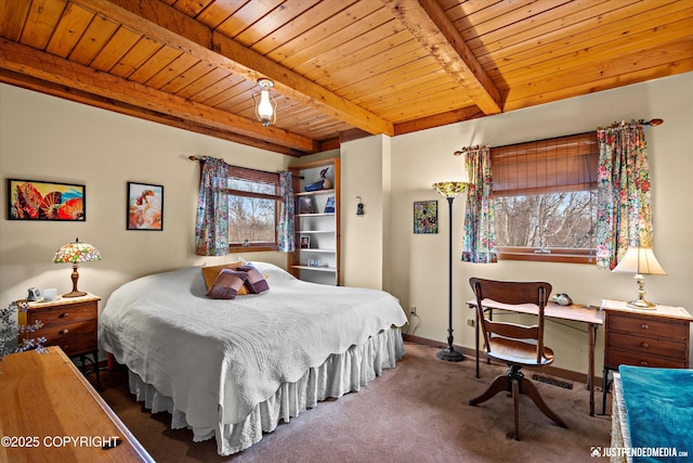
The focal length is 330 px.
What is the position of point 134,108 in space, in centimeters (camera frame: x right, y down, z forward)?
(-222, -128, 343)

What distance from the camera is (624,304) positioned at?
2.56m

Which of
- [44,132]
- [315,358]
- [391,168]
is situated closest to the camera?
[315,358]

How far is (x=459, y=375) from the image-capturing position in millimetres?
3076

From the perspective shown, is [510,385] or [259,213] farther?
[259,213]

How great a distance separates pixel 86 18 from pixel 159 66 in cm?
63

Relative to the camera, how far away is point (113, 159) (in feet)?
10.8

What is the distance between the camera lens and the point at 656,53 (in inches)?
104

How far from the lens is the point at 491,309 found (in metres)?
3.22

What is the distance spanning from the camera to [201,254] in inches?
154

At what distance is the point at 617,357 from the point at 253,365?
2582 mm

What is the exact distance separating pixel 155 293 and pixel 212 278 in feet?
1.92

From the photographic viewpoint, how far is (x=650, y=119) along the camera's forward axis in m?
2.70

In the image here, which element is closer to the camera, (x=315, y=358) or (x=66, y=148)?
(x=315, y=358)

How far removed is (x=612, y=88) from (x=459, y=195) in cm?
158

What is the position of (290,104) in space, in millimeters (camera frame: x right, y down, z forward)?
(-622, -1414, 3648)

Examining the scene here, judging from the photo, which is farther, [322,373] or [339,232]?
[339,232]

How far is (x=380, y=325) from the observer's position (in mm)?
3102

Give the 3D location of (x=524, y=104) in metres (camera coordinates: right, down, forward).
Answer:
(1.78, -1.27, 3.27)

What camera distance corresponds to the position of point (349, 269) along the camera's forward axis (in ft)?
14.3

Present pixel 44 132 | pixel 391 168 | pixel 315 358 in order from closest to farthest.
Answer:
pixel 315 358 < pixel 44 132 < pixel 391 168

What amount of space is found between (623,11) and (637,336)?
220 cm

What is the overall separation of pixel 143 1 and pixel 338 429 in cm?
292
